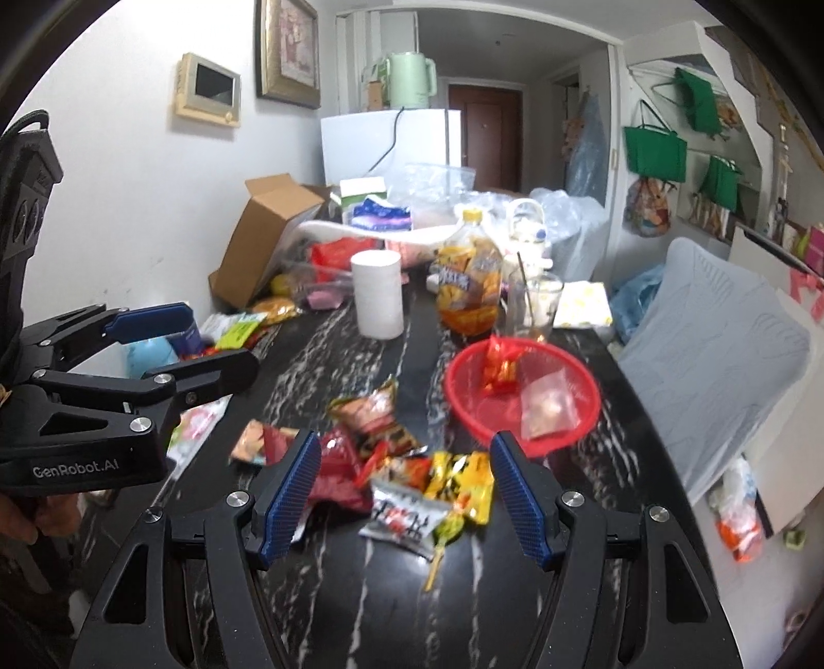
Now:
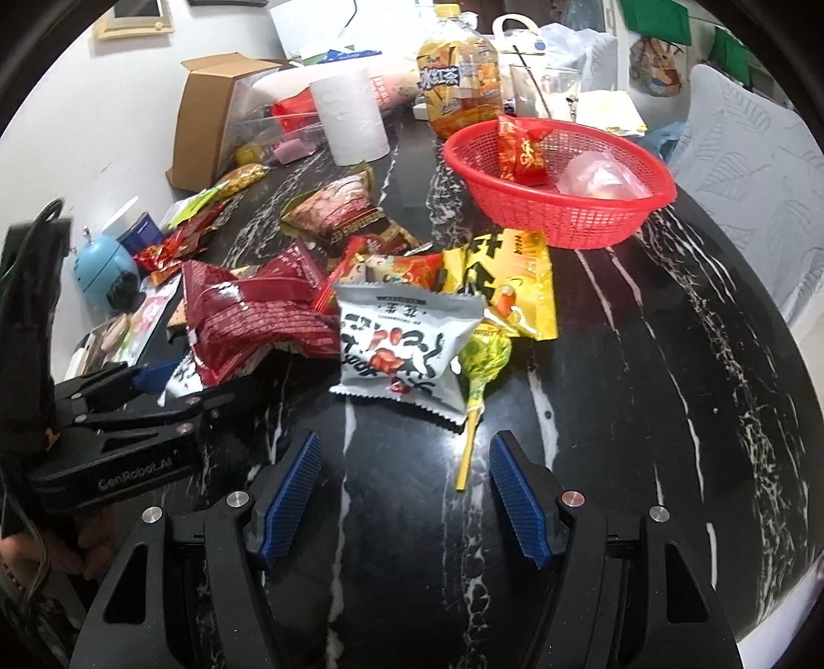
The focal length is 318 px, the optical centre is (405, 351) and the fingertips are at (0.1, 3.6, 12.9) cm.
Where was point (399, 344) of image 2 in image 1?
[405, 517]
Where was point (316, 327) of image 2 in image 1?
[356, 496]
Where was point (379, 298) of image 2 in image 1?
[397, 491]
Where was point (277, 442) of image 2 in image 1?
[321, 554]
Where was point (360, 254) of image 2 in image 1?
[386, 457]
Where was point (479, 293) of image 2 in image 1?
[451, 494]
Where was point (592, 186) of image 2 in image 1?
[541, 410]
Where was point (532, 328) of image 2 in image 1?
[476, 515]
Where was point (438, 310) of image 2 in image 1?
[428, 503]
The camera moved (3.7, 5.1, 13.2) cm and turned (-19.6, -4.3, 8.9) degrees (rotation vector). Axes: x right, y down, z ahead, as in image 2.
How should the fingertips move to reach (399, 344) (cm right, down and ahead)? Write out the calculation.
Same point in image 1: (405, 517)
Lens distortion: too large to triangulate
Depth by eye ≈ 13.9 cm
Right of the camera = (x − centre x) × depth ÷ focal length = (399 − 405) × 13.9 ÷ 318 = -0.3 cm
Down from the camera = (y − centre y) × depth ÷ focal length = (344 − 351) × 13.9 ÷ 318 = -0.3 cm
From the fingertips = (right, down, depth) − fingertips = (-0.3, -0.3, 13.9) − (0.1, 3.6, 12.9) = (-0.4, -3.9, 1.0) cm
Would closing now pinch that exact spot? no
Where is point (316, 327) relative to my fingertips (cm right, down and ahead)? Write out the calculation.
Same point in image 1: (356, 496)
Lens distortion: small
With the camera's turn undone = (356, 496) rotated by (19.6, 4.3, -8.9) degrees = (396, 382)
Parallax in x = 396 − 316 = 80 px
Pixels from centre = 396 − 405 = -9 px
Depth = (focal length × move right − pixels from centre × move ahead) ÷ parallax = (318 × 3.7 − (-9) × 13.2) ÷ 80 = (1176.6 − (-118.8)) ÷ 80 = 1295.4 ÷ 80 = 16.2 cm
Right of the camera ≈ -4.7 cm
Down from the camera ≈ -1.3 cm
From the fingertips = (right, down, depth) − fingertips = (-4.7, -1.3, 16.2) − (0.1, 3.6, 12.9) = (-4.8, -4.9, 3.3) cm
Would closing now pinch that exact spot? no
